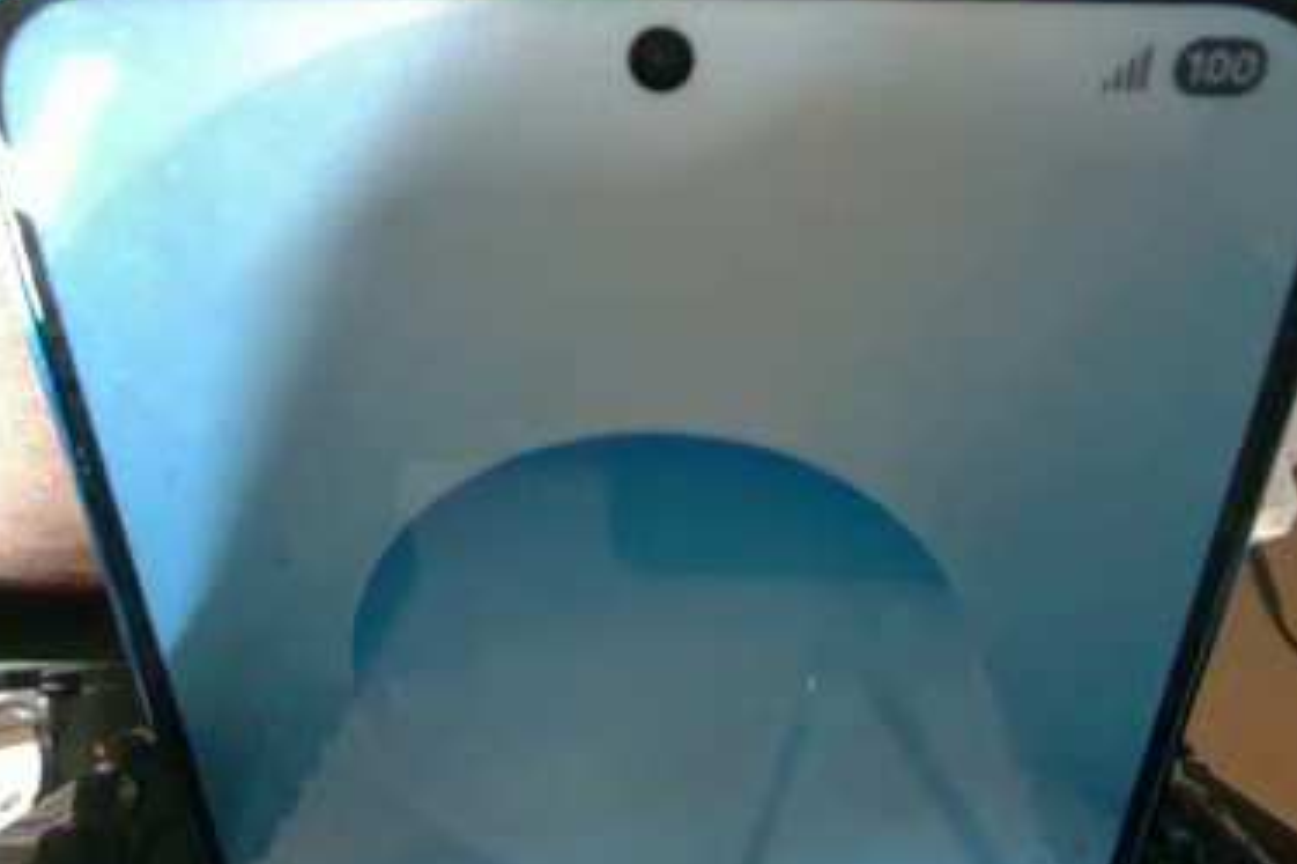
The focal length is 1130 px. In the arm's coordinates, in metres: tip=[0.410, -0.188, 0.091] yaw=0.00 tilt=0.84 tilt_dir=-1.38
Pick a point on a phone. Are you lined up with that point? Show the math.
Phone: pixel (674, 314)
Spot straight below the gripper: (677, 806)
Error right in the picture ≈ 0.006 m
Error up in the picture ≈ 0.039 m
Picture right, in the arm's axes = (cos(yaw), sin(yaw)) = (cos(0.00), sin(0.00)) = (1.000, 0.000)
Picture up, in the arm's axes = (-sin(yaw), cos(yaw)) = (0.000, 1.000)
Move = error right × picture right + error up × picture up = 0.006 × (1.000, 0.000) + 0.039 × (0.000, 1.000) = (0.006, 0.039) m
New position = tip + move = (0.410, -0.188) + (0.006, 0.039) = (0.416, -0.149) m
Length of the move = √(0.006² + 0.039²) = 0.039 m
Lined up (within 0.02 m)? 0.039 ≥ 0.02, so no
